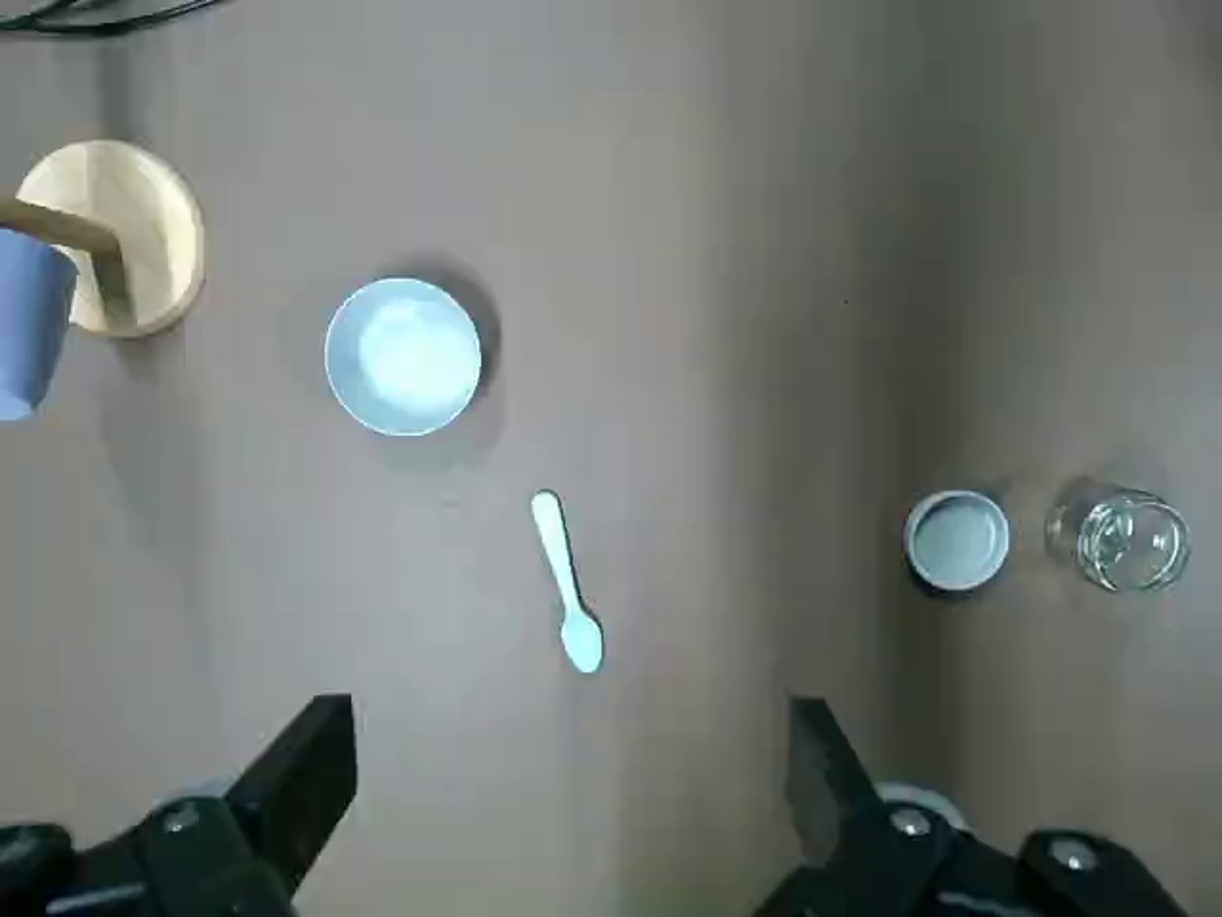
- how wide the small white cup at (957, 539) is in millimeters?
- 88 millimeters
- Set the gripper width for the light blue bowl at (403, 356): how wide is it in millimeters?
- 119 millimeters
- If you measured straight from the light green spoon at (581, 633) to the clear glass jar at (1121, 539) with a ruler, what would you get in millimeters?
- 433 millimeters
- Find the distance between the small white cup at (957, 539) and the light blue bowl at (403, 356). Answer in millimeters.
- 486 millimeters
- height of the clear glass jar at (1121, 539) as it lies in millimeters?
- 82 millimeters
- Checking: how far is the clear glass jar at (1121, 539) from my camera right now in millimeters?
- 564 millimeters
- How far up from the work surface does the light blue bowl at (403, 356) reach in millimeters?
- 28 millimeters
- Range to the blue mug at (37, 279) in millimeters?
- 462 millimeters
